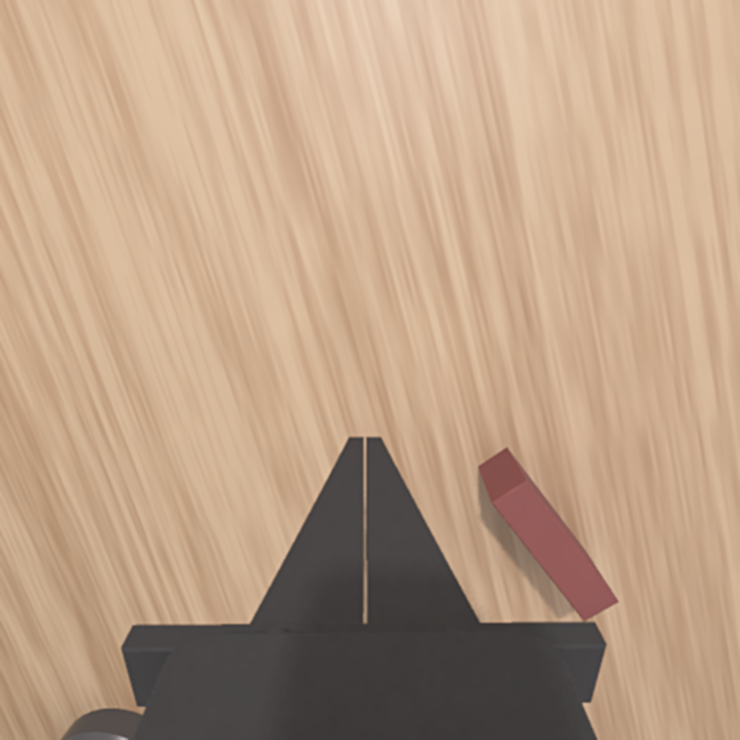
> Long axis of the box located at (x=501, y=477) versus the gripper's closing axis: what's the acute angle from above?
52 degrees
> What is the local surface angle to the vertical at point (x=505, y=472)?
0 degrees
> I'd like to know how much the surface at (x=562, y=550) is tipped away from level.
0 degrees
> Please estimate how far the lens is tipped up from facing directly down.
12 degrees
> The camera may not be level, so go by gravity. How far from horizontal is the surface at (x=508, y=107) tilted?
0 degrees
